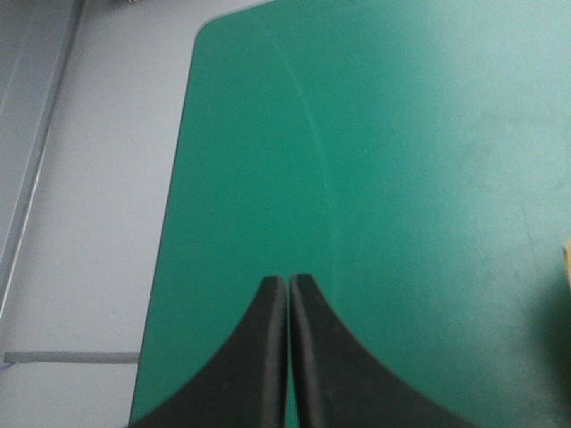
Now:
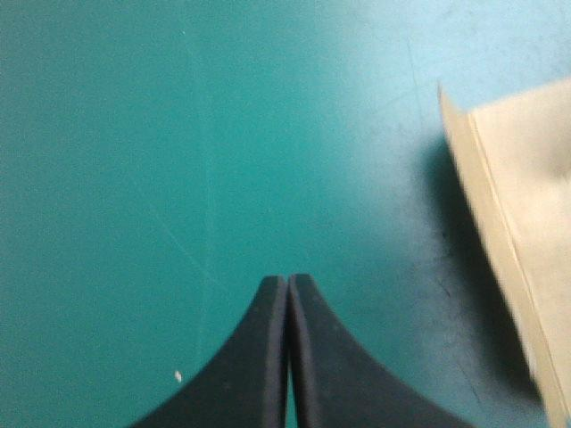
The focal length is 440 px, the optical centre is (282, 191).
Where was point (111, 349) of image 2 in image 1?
out of view
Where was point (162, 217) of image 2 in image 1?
hidden
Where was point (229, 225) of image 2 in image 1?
hidden
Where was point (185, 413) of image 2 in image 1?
on the gripper
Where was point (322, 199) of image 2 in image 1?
[439, 330]
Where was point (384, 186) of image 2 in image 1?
[500, 327]
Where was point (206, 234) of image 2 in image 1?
hidden
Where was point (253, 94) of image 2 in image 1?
[382, 232]
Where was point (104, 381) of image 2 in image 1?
out of view
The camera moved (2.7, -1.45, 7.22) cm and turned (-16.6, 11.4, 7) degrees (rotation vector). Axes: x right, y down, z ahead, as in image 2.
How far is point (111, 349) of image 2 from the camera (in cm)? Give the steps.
Match in image 1: out of view, so can't triangulate
Depth ≈ 32.6 cm
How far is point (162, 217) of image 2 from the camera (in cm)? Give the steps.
Match in image 1: hidden, so can't triangulate
Depth ≈ 32.5 cm
